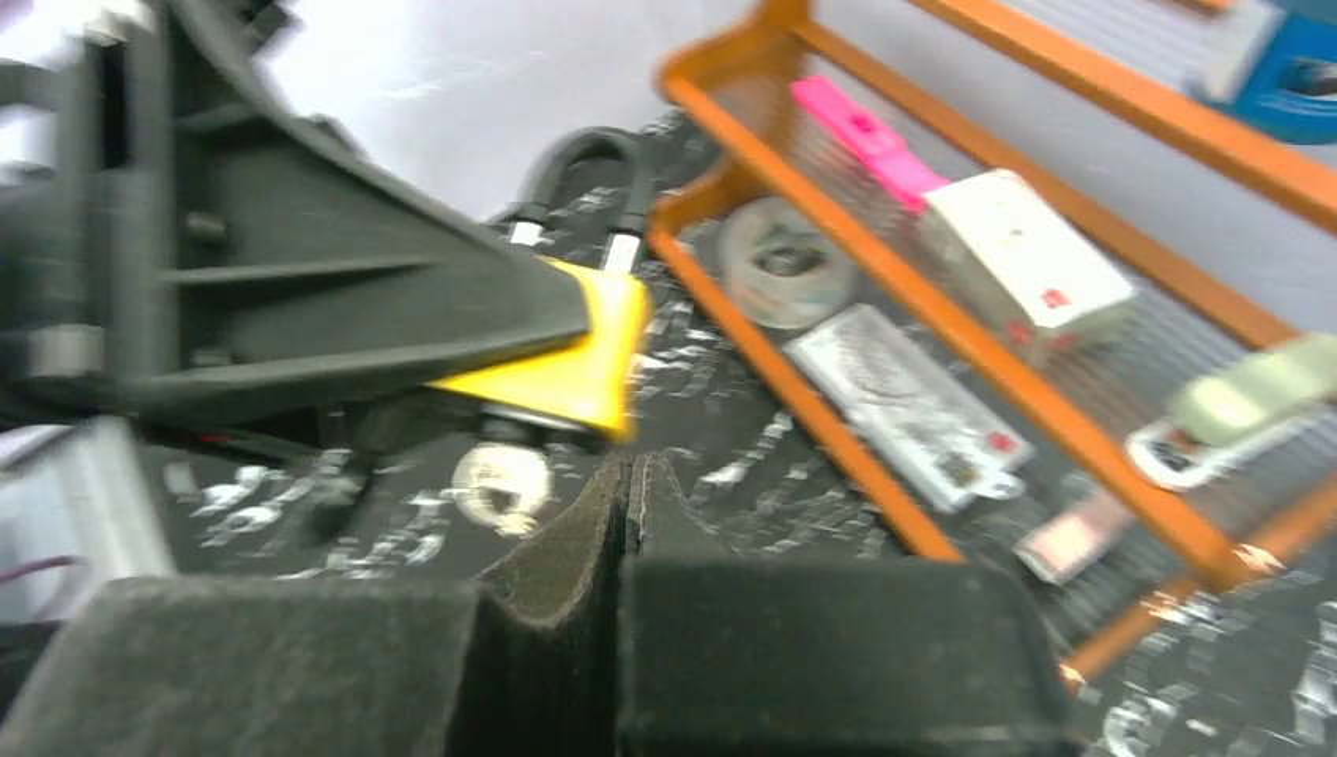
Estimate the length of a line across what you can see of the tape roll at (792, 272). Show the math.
Physical size ≈ 11.8 cm
Edges: (728, 217), (827, 316)
Size in pixels = √((827 − 728)² + (316 − 217)²) = 140 px
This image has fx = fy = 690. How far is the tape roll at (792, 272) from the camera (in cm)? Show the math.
Distance = focal length × physical size ÷ size in pixels = 690 × 11.8 ÷ 140 = 58.2 cm
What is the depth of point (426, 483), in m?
0.544
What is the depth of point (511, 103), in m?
0.697
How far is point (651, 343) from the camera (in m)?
0.597
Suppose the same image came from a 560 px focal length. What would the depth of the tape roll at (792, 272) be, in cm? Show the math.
Distance = focal length × physical size ÷ size in pixels = 560 × 11.8 ÷ 140 = 47.2 cm
